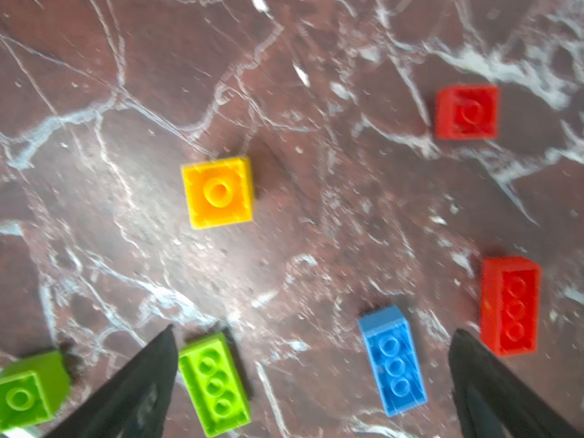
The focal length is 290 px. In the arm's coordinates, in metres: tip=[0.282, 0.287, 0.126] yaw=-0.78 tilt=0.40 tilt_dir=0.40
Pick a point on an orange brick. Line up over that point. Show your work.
Orange brick: at (217, 192)
Going straight down, the gripper lands at: (288, 237)
Offset right in the image ≈ -0.042 m
Offset up in the image ≈ 0.037 m
Image right, in the arm's axes = (cos(yaw), sin(yaw)) = (cos(-0.78), sin(-0.78)) = (0.711, -0.703)
Image up, in the arm's axes = (-sin(yaw), cos(yaw)) = (0.703, 0.711)
Move = offset right · image right + offset up · image up = -0.042 · (0.711, -0.703) + 0.037 · (0.703, 0.711) = (-0.004, 0.056) m
New position = tip + move = (0.282, 0.287) + (-0.004, 0.056) = (0.278, 0.343) m
Length of the move = √((-0.004)² + 0.056²) = 0.056 m
Already lined up (within 0.02 m)? 0.056 ≥ 0.02, so no
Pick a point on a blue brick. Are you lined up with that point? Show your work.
Blue brick: at (392, 361)
Going straight down, the gripper lands at: (288, 237)
Offset right in the image ≈ 0.074 m
Offset up in the image ≈ -0.082 m
Image right, in the arm's axes = (cos(yaw), sin(yaw)) = (cos(-0.78), sin(-0.78)) = (0.711, -0.703)
Image up, in the arm's axes = (-sin(yaw), cos(yaw)) = (0.703, 0.711)
Move = offset right · image right + offset up · image up = 0.074 · (0.711, -0.703) + (-0.082) · (0.703, 0.711) = (-0.005, -0.110) m
New position = tip + move = (0.282, 0.287) + (-0.005, -0.110) = (0.277, 0.177) m
Length of the move = √((-0.005)² + (-0.110)²) = 0.110 m
Lined up (within 0.02 m)? 0.110 ≥ 0.02, so no
